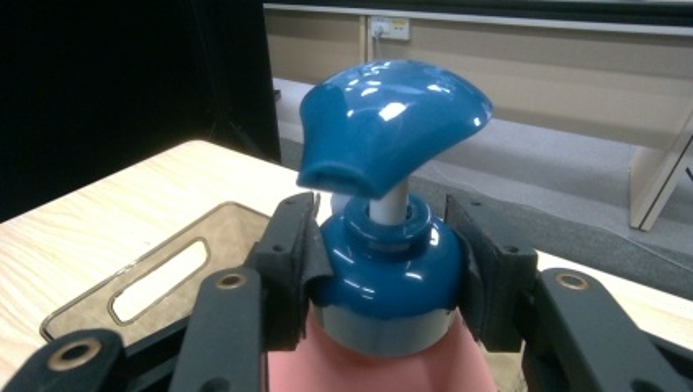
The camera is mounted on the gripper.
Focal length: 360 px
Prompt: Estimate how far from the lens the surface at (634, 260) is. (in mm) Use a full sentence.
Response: The range from the camera to the surface at (634, 260) is 1203 millimeters.

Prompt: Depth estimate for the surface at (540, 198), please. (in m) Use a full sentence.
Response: Measured from the camera, the surface at (540, 198) is 1.505 meters away.

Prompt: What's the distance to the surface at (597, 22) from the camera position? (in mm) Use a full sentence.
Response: From the viewpoint of this photo, the surface at (597, 22) is 987 millimeters away.

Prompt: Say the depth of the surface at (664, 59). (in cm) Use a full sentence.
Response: Measured from the camera, the surface at (664, 59) is 104.6 centimeters away.

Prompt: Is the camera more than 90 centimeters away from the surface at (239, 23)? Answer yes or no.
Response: Yes.

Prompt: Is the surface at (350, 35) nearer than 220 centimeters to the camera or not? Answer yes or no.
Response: Yes.

